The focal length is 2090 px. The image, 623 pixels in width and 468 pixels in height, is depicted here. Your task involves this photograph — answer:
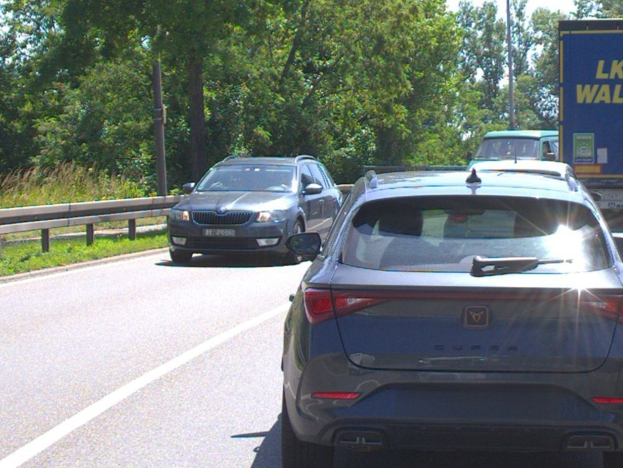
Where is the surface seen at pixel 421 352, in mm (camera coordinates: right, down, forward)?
(450, 477, 8496)

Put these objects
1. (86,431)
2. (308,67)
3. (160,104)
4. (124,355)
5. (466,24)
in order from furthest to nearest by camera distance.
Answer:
(466,24) > (308,67) > (160,104) > (124,355) > (86,431)

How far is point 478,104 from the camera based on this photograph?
67.8 meters

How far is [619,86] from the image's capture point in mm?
40130

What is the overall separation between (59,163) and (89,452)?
43496 mm

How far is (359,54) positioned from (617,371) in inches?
1768

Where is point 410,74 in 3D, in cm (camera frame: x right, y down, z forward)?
(256, -407, 5370)

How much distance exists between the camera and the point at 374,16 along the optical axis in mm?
55095

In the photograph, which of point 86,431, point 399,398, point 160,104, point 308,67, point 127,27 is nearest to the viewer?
point 399,398

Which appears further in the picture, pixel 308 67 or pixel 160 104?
pixel 308 67

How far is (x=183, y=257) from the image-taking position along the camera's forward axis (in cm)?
2903

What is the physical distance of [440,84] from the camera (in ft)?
193

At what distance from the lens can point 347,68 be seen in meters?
54.3

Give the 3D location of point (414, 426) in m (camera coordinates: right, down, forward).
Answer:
(0.42, 0.78, 8.59)

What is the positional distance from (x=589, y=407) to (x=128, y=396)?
504 cm

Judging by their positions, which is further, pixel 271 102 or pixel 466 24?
pixel 466 24

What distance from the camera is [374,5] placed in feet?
187

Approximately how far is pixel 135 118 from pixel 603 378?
42.0 metres

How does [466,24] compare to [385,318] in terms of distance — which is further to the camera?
[466,24]

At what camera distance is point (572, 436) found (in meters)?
8.45

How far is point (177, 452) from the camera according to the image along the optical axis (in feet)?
35.7

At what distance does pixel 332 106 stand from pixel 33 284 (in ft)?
98.7

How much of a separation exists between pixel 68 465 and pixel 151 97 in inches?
1735
